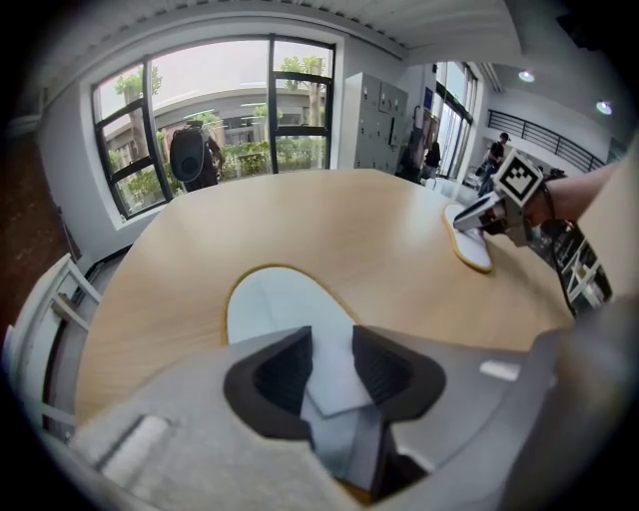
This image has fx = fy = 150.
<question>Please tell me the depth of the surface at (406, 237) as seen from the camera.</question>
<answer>~237 mm</answer>
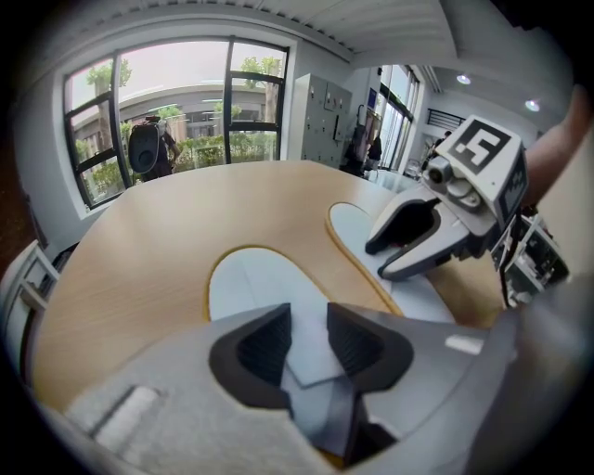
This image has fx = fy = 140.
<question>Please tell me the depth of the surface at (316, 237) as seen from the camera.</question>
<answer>~189 mm</answer>
